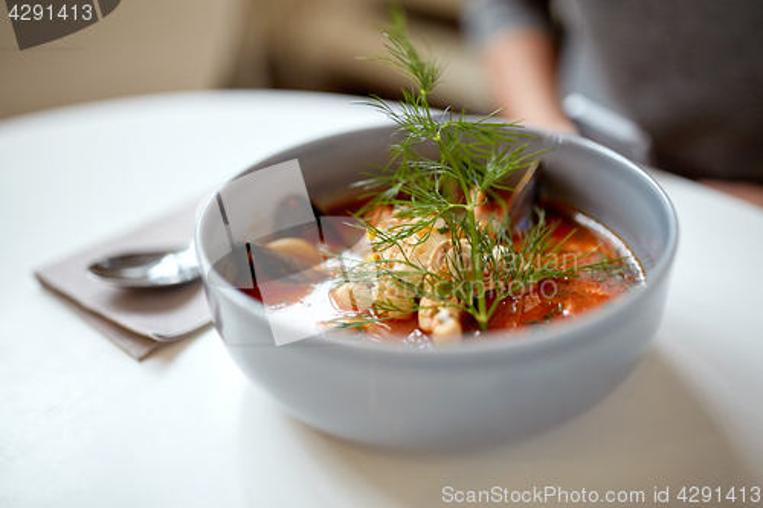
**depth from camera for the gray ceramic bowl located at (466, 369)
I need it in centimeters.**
Its depth is about 23.3 centimeters.

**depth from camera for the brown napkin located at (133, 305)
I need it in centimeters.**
Its depth is about 35.1 centimeters.

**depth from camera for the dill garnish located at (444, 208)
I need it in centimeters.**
Its depth is about 29.5 centimeters.

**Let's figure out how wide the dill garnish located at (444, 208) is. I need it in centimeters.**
Just about 7.1 centimeters.

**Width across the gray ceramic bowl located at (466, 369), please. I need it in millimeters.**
136 millimeters wide.

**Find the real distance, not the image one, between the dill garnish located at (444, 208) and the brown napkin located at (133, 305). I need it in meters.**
It comes to 0.150 meters.

